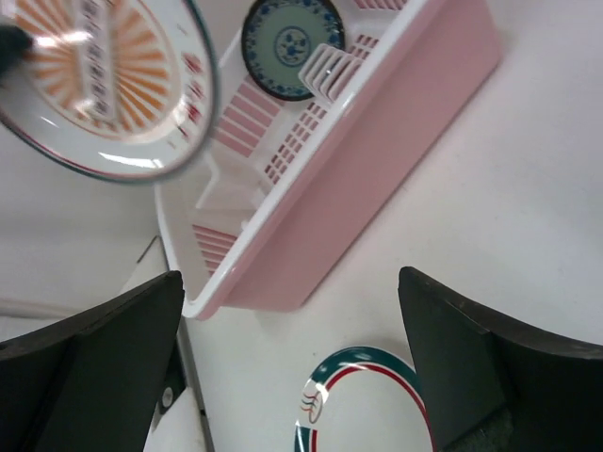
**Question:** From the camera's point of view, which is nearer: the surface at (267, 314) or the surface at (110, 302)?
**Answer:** The surface at (110, 302)

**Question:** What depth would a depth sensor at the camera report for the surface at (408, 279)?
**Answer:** ~134 mm

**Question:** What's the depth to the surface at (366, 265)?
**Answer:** ~419 mm

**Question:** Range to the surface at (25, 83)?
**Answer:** ~257 mm

